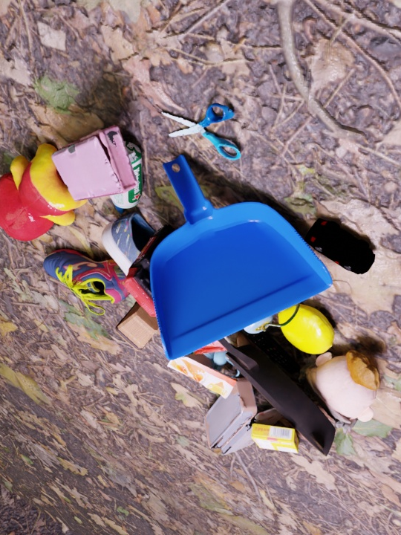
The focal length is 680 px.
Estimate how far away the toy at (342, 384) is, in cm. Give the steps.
Opposite edges: (348, 351), (348, 425)
Actual size across the view ≈ 11.3 cm
Size in pixels = 425 - 351 = 74 px
Depth = focal length * actual size / size in pixels = 680 * 11.3 / 74 = 103.8 cm
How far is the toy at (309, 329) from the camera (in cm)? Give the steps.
Opposite edges: (280, 329), (333, 329)
Actual size across the view ≈ 8.1 cm
Size in pixels = 333 - 280 = 53 px
Depth = focal length * actual size / size in pixels = 680 * 8.1 / 53 = 103.9 cm
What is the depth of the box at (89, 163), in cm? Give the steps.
Opposite edges: (60, 176), (128, 153)
Actual size across the view ≈ 10.5 cm
Size in pixels = sqrt((128 - 60)^2 + (176 - 153)^2) = 72 px
Depth = focal length * actual size / size in pixels = 680 * 10.5 / 72 = 99.2 cm
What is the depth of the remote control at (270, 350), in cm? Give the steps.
Opposite edges: (256, 333), (299, 373)
Actual size across the view ≈ 9.9 cm
Size in pixels = sqrt((299 - 256)^2 + (373 - 333)^2) = 59 px
Depth = focal length * actual size / size in pixels = 680 * 9.9 / 59 = 114.1 cm
